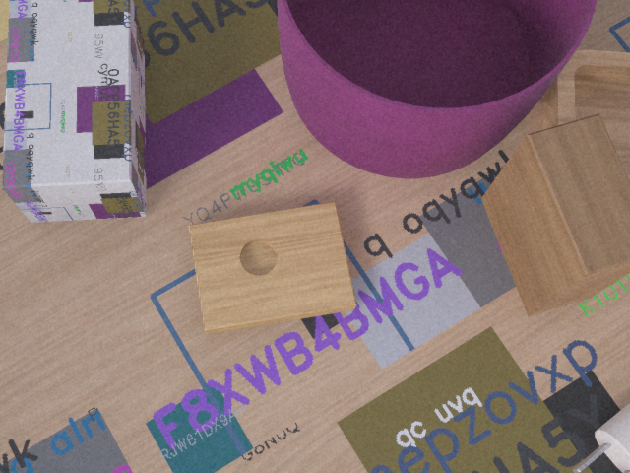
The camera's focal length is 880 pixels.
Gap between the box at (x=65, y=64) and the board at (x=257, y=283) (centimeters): 2.1 centimetres
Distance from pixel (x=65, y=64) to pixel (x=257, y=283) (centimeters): 12.0 centimetres
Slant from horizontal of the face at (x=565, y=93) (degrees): 0°
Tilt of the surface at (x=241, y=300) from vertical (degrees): 90°
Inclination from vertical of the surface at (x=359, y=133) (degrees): 2°
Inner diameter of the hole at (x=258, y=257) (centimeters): 1.6 centimetres
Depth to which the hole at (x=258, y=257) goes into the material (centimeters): 0.4 centimetres
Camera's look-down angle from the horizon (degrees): 73°
